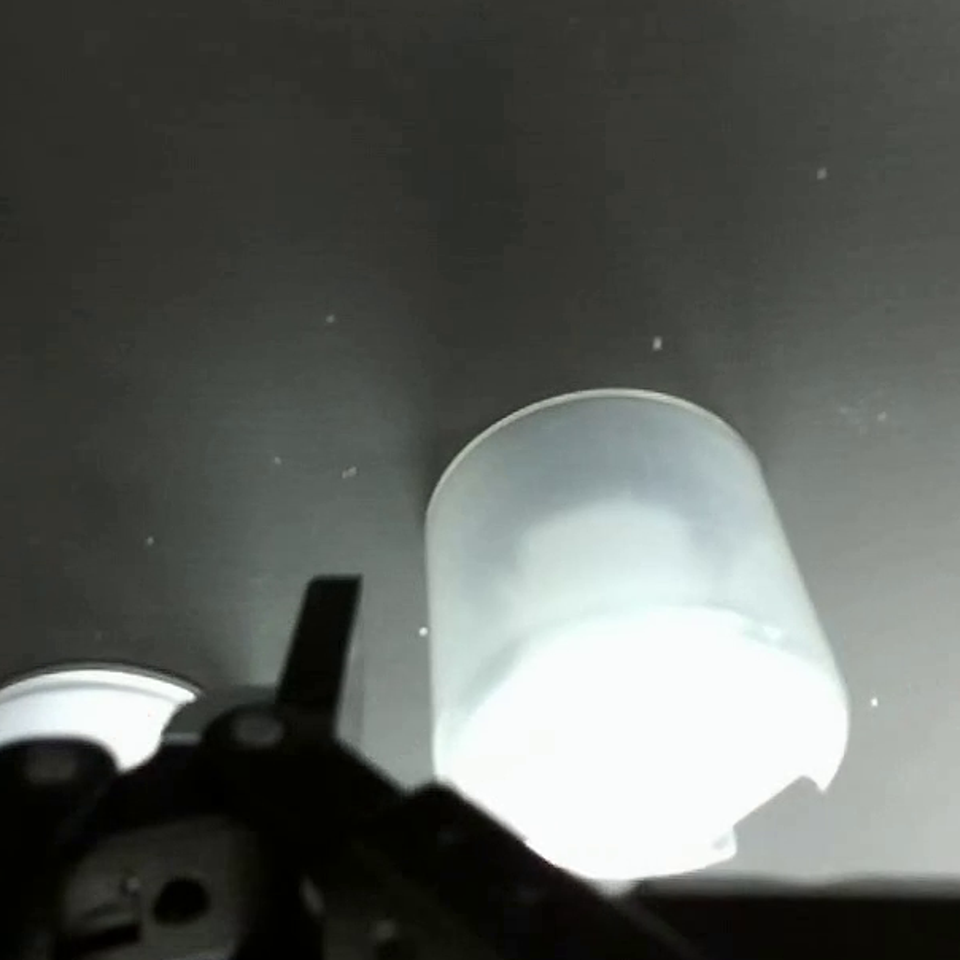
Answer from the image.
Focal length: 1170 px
Tell me how far into the scene the translucent whitish lid sits, measured from the camera.
a. 17.1 cm
b. 5.4 cm
c. 9.6 cm
Answer: a. 17.1 cm
Exceeds 10 cm in width: the translucent whitish lid?
a. Yes
b. No
Answer: b. No
